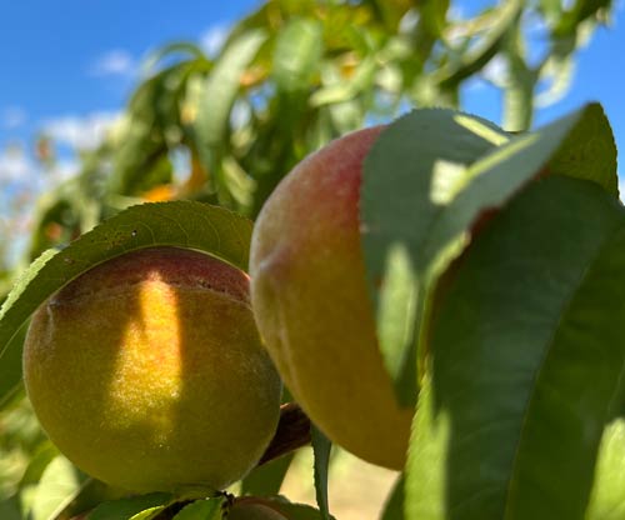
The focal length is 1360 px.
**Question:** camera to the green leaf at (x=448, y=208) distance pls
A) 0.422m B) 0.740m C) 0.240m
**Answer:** C)

